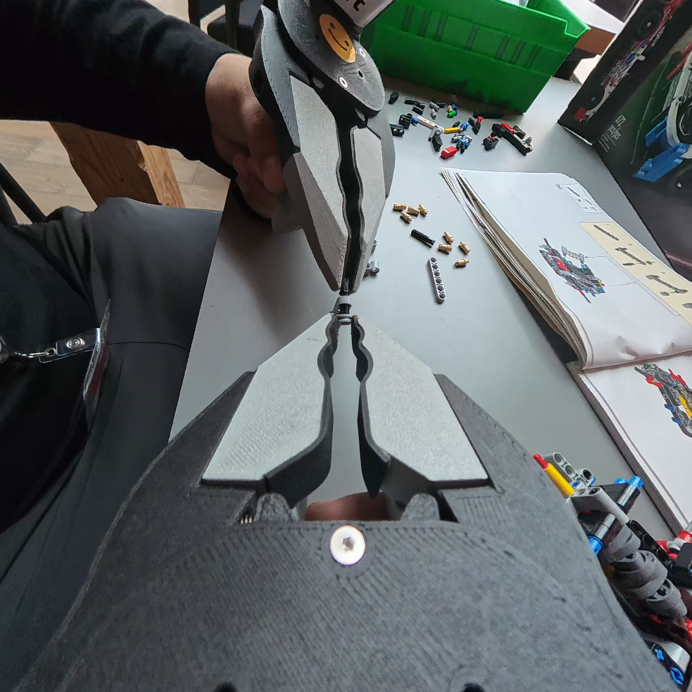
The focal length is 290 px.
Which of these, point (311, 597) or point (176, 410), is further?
point (176, 410)

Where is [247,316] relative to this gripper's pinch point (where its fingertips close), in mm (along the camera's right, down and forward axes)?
(-67, -6, 48)

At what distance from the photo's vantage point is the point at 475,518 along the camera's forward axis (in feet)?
0.19

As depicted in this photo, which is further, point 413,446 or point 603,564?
point 603,564

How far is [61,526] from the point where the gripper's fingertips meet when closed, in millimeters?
253

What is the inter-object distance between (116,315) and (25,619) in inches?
8.87

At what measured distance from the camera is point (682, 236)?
0.33 m

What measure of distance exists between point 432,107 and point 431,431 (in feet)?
1.66

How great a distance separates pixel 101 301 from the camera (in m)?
0.29

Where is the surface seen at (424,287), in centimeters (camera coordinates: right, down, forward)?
(6.6, -4.9, 24.5)

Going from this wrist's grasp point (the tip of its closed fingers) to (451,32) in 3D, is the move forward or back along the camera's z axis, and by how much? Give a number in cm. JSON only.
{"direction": "forward", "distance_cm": 24.0}

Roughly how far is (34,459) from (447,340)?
0.991 ft

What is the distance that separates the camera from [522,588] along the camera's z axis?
0.04m

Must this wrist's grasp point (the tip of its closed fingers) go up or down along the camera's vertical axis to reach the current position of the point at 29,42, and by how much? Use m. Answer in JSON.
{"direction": "up", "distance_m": 0.198}

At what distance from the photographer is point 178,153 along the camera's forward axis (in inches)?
51.23

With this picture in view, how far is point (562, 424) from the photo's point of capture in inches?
8.07

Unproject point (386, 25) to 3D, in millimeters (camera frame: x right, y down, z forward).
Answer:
(55, -433, 392)

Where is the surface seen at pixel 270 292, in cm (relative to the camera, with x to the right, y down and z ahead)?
(-5.6, -4.0, 21.3)

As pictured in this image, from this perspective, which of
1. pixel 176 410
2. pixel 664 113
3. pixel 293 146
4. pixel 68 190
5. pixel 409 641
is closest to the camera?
pixel 409 641

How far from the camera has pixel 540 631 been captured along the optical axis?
0.134 ft

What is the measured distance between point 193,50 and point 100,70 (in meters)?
0.07

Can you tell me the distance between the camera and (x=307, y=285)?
0.22m

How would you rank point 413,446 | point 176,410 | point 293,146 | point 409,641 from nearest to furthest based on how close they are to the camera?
point 409,641
point 413,446
point 293,146
point 176,410

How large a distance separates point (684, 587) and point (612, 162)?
526 millimetres

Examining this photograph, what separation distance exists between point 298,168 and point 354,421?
0.456 ft

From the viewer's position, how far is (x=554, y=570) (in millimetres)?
50

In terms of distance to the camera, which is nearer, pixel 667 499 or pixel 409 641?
pixel 409 641
